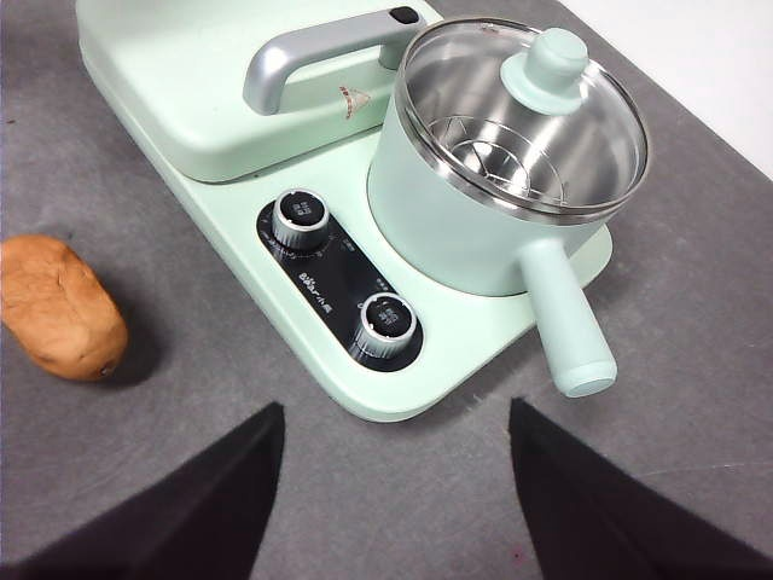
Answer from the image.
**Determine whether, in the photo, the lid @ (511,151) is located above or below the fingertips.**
In the photo, the lid @ (511,151) is above the fingertips.

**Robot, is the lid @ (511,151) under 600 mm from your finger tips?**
Yep

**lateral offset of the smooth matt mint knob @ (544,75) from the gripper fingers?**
Something like 7.8 cm to the right.

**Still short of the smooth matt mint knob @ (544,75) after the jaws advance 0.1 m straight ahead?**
Yep

